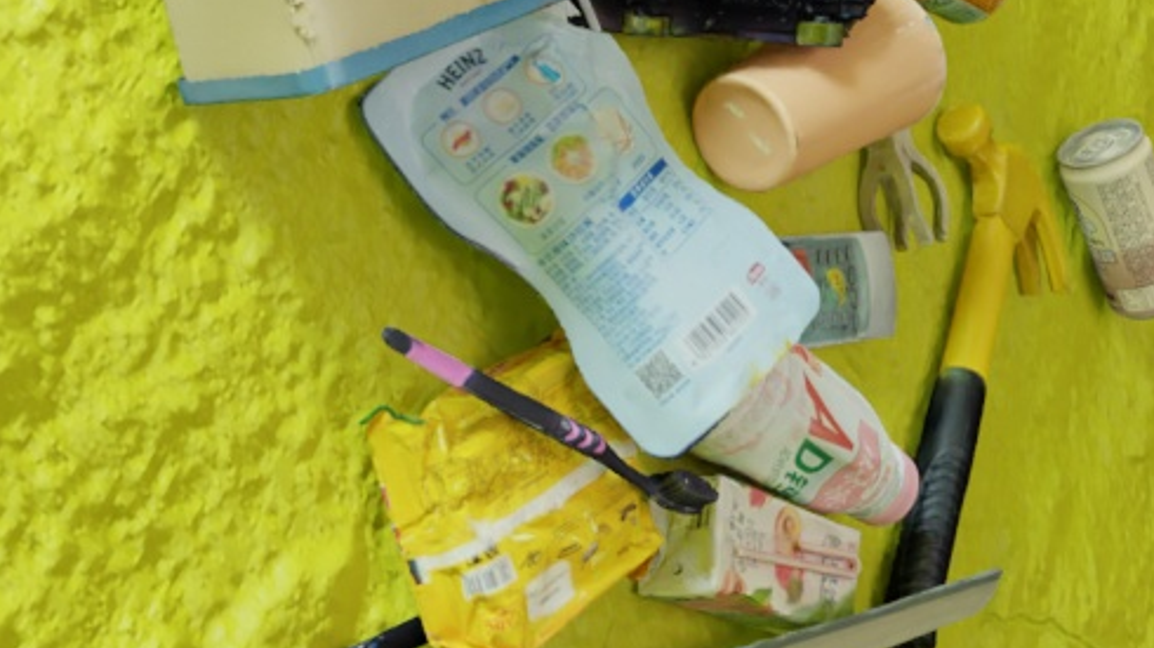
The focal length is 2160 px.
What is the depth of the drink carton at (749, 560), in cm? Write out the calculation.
Opposite edges: (658, 515), (859, 580)
Actual size across the view ≈ 9.5 cm
Size in the image = √((859 − 658)² + (580 − 515)²) = 211 px
Depth = focal length × actual size / size in the image = 2160 × 9.5 / 211 = 97.3 cm
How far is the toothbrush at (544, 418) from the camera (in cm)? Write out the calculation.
Opposite edges: (381, 337), (715, 500)
Actual size across the view ≈ 14.3 cm
Size in the image = √((715 − 381)² + (500 − 337)²) = 372 px
Depth = focal length × actual size / size in the image = 2160 × 14.3 / 372 = 83.0 cm
